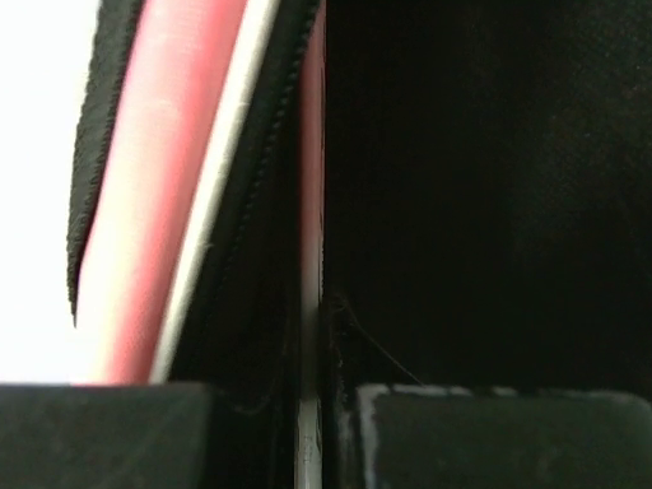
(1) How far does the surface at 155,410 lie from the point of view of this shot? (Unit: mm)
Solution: Approx. 33 millimetres
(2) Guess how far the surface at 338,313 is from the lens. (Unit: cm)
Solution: Approx. 11.7 centimetres
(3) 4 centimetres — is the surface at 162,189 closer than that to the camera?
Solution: No
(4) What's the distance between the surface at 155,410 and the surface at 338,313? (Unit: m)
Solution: Approx. 0.086 metres
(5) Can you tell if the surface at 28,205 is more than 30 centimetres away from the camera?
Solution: Yes
